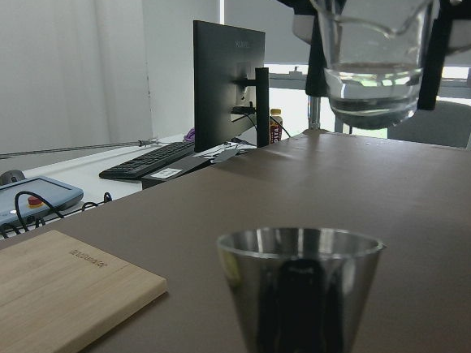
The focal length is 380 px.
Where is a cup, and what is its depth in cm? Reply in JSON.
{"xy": [300, 281], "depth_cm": 10.3}
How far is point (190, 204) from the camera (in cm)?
71.6
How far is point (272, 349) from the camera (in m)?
0.108
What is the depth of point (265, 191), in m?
0.785
